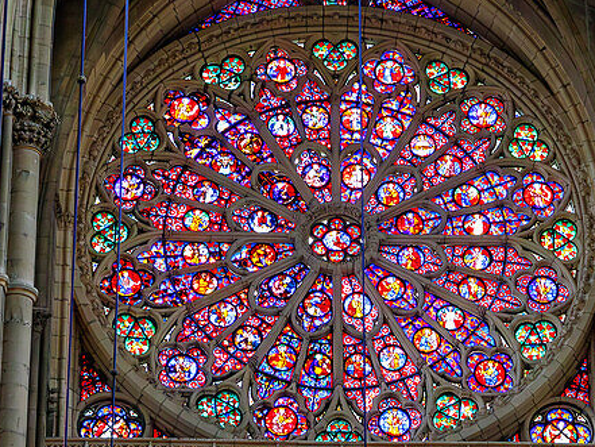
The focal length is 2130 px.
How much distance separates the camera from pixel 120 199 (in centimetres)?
3277

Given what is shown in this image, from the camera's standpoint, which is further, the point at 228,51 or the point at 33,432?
the point at 228,51

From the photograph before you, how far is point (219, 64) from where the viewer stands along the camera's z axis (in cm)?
3459

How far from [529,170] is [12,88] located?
977 cm

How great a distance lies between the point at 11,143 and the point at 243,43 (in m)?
8.49

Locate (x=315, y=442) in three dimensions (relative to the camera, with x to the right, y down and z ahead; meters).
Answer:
(0.24, 3.01, 29.23)

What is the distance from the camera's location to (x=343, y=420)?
30663mm

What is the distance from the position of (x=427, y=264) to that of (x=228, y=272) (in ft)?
9.95

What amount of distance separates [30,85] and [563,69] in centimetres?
924

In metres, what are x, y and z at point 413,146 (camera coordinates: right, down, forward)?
(1.85, -1.23, 33.90)

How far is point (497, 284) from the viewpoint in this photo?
1271 inches

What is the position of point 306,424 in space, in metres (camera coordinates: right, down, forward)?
(0.14, 2.91, 30.74)

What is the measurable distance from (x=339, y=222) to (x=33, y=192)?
22.6 ft

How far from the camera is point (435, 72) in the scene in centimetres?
3464

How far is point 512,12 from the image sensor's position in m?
33.7

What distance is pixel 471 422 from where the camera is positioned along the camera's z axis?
30757 millimetres

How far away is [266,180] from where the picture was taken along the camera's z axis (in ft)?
110

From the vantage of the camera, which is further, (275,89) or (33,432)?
(275,89)

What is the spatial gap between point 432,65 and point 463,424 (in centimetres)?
678

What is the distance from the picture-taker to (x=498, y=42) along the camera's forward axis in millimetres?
34435
